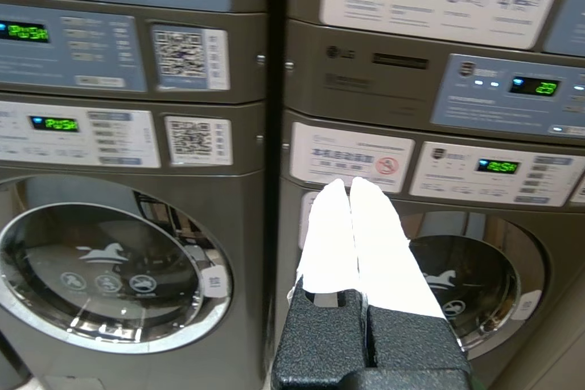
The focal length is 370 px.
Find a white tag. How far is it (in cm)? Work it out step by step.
Position in the image: (342, 154)
Opposite edges: (291, 150), (407, 167)
Size in pixels = sqrt((407 - 291)**2 + (167 - 150)**2) = 117 px
Real size ~ 19.2 cm
Distance = focal length * real size / size in pixels = 370 * 19.2 / 117 = 60.7 cm
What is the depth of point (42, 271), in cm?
78.9
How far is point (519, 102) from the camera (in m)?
0.532
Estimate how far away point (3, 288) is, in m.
0.792
